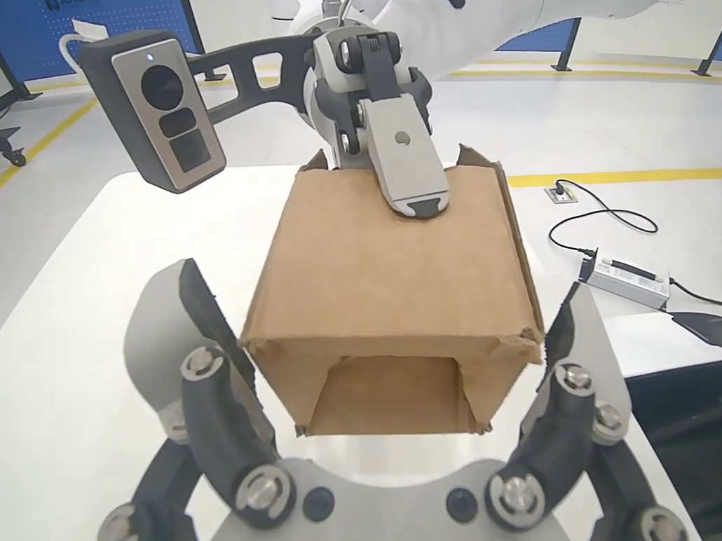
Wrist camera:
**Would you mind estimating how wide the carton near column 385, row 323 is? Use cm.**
about 8.3 centimeters

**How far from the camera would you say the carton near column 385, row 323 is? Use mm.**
about 92 millimeters

